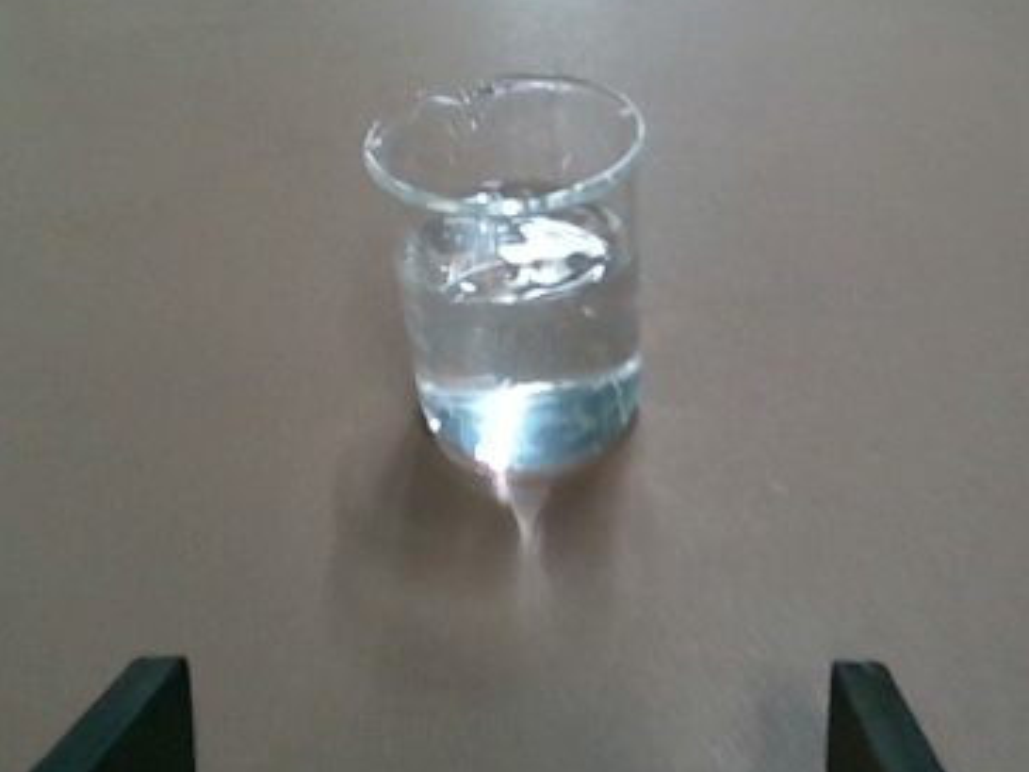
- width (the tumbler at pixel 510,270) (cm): 4.3
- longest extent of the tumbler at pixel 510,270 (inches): 3.0
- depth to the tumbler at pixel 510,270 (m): 0.183
